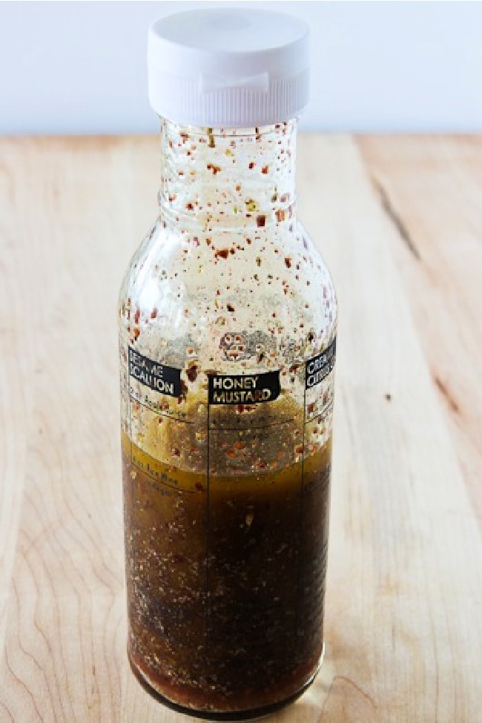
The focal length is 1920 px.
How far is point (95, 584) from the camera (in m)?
0.674
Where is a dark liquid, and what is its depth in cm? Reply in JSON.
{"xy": [225, 580], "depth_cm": 58.5}
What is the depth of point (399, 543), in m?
0.698
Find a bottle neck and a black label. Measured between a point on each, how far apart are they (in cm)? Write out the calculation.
Bottle neck: pixel (227, 175), depth ≈ 54.2 cm
Black label: pixel (244, 388), depth ≈ 55.4 cm
Offset in the image plane ≈ 6.0 cm
Depth offset = 55.4 - 54.2 = 1.2 cm
Distance = sqrt(offset in the image plane^2 + depth offset^2) = sqrt(6.0^2 + 1.2^2) = 6.1 cm
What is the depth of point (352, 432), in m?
0.763
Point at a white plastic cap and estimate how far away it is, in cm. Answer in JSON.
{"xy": [228, 67], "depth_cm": 51.6}
